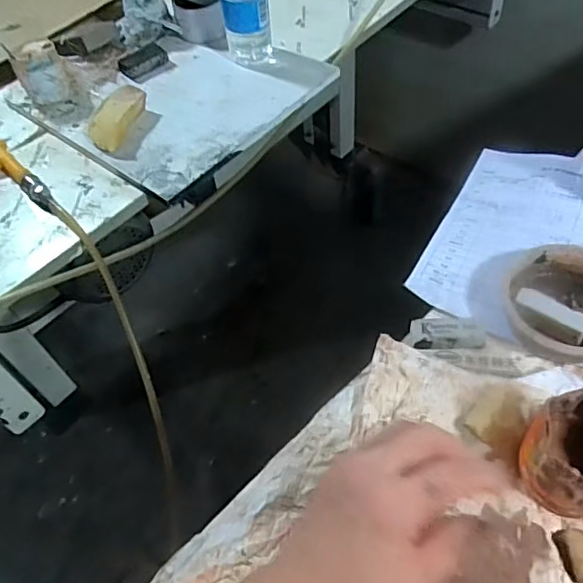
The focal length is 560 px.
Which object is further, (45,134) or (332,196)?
(332,196)

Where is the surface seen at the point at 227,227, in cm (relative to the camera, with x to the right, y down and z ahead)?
(-21.1, -20.8, 184.1)

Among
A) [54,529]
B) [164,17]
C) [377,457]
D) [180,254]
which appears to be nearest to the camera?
[377,457]

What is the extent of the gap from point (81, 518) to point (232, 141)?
1066 millimetres

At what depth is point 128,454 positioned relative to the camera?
1482 millimetres

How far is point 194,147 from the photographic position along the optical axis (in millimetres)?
749

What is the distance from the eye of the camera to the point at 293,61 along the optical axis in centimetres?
84.7

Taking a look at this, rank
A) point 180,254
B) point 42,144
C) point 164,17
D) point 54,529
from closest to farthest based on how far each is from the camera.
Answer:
1. point 42,144
2. point 164,17
3. point 54,529
4. point 180,254

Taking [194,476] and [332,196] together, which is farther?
[332,196]

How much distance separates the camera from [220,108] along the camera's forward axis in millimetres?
798

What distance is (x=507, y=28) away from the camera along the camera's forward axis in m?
1.452

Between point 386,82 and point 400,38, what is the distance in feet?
0.471

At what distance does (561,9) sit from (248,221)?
1024 millimetres

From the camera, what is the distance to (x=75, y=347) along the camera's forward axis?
5.645ft

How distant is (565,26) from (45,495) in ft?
5.659

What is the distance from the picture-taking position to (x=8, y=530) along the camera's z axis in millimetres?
1387

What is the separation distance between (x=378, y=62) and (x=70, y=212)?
1256mm

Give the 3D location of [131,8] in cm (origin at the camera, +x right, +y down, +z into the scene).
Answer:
(-24.8, -43.8, 87.1)

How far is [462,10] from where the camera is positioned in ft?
4.445

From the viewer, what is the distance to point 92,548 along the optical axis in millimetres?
1339

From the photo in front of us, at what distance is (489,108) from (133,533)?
149.0 centimetres

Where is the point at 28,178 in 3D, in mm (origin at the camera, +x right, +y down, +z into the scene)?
(-334, -144, 713)

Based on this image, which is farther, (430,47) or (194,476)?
(430,47)
